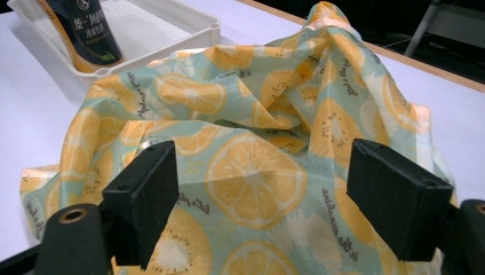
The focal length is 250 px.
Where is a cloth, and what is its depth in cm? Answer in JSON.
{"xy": [257, 166], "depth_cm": 12.3}
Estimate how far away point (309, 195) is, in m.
0.118
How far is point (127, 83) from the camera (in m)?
0.188
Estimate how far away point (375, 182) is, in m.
0.079
